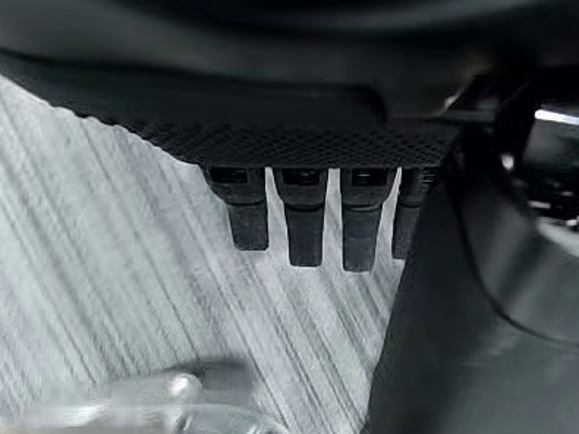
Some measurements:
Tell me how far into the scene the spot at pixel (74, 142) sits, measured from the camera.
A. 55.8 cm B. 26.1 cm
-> A. 55.8 cm
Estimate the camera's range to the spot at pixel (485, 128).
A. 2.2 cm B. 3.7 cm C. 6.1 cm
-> C. 6.1 cm
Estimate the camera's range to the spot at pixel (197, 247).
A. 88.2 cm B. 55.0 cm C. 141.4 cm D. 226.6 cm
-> B. 55.0 cm
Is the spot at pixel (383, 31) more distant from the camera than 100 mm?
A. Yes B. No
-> B. No
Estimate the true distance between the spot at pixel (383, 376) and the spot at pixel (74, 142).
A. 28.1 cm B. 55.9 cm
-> B. 55.9 cm
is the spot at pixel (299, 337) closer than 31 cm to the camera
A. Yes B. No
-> B. No
